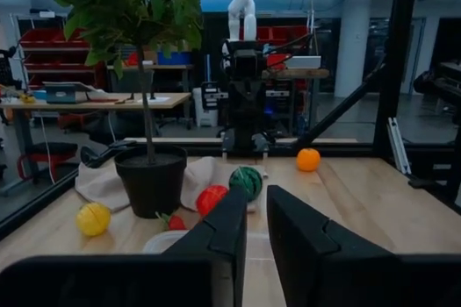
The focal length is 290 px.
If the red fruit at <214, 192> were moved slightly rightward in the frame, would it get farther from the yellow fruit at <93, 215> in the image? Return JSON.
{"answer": "yes"}

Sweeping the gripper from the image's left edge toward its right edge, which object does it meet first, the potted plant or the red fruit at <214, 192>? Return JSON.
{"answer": "the potted plant"}

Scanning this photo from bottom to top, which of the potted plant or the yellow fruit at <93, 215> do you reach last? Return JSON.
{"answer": "the potted plant"}

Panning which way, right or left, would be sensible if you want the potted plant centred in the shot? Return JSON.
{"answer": "left"}

